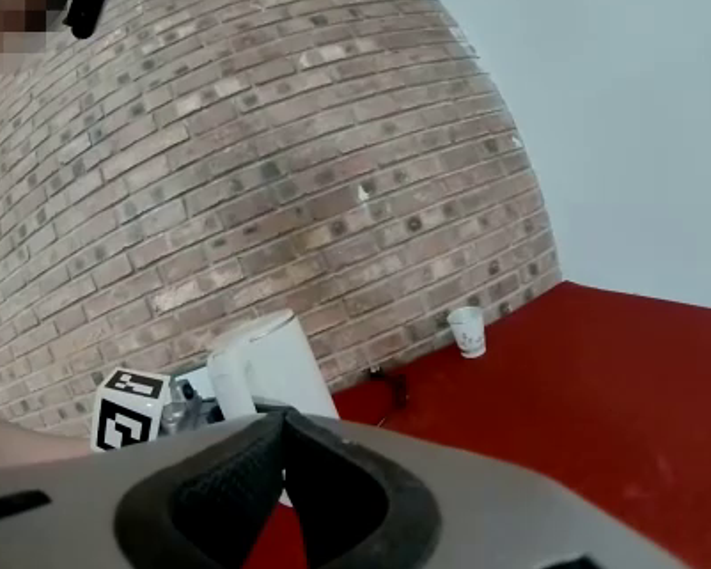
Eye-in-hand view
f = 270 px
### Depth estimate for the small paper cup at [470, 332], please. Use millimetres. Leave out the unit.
542

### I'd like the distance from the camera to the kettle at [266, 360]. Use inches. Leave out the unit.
11.1

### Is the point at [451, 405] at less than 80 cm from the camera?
Yes.

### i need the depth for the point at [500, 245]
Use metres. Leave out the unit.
0.694

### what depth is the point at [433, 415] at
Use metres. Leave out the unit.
0.428

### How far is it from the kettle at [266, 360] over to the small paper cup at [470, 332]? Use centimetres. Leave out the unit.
42.1

